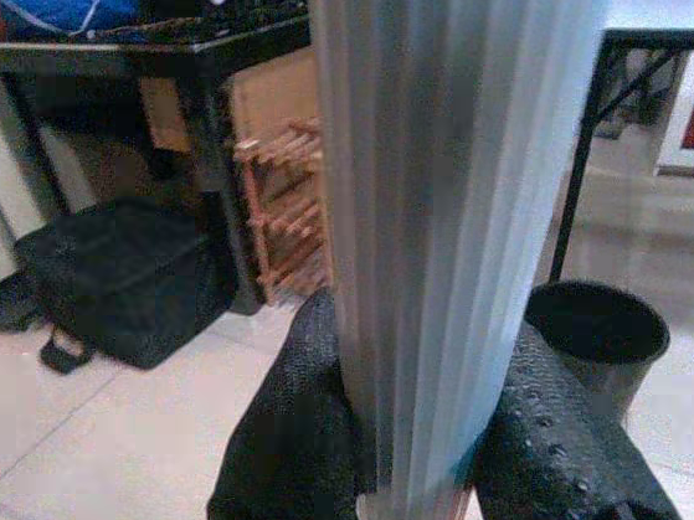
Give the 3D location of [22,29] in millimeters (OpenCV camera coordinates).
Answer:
(-745, -531, 1193)

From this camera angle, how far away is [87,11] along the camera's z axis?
1.16m

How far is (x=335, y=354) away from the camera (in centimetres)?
7.1

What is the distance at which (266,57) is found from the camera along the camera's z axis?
4.004 feet

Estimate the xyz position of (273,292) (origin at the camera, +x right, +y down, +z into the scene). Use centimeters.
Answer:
(-19.4, 8.6, 135.5)

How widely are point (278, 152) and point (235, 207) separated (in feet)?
0.58

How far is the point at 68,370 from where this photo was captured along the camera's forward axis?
1.21 meters

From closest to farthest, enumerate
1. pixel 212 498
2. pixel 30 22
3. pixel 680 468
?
1. pixel 212 498
2. pixel 680 468
3. pixel 30 22

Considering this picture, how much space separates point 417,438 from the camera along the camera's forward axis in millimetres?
64

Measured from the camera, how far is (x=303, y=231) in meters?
1.19

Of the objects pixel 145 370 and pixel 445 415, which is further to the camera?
pixel 145 370

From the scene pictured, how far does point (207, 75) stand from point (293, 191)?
0.39 metres

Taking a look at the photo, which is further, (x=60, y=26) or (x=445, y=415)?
(x=60, y=26)

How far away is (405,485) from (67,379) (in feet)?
4.38

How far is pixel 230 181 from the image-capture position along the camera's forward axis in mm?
1170

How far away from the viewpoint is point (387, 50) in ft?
0.15

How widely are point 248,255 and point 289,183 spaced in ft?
0.76
